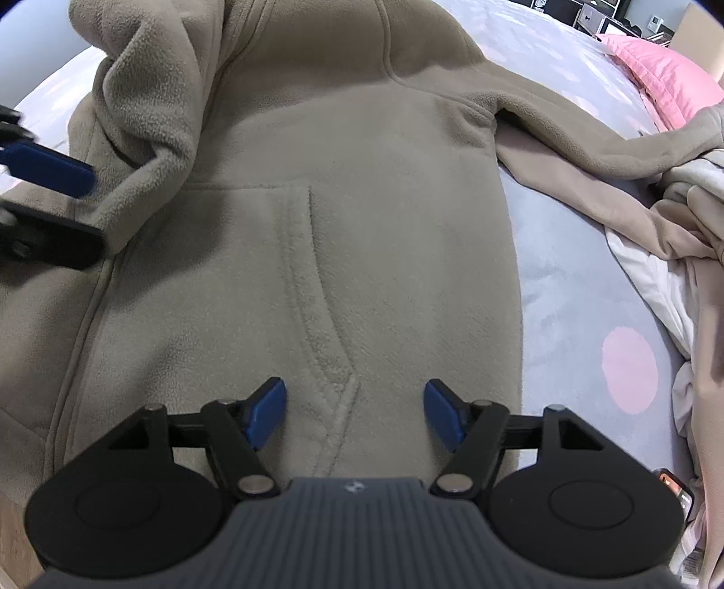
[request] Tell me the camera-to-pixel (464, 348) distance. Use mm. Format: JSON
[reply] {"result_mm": 161}
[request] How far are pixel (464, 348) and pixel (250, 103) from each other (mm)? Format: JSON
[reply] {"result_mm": 254}
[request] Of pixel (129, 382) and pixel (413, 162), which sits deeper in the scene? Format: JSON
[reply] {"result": "pixel (413, 162)"}
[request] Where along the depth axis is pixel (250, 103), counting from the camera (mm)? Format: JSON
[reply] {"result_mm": 242}
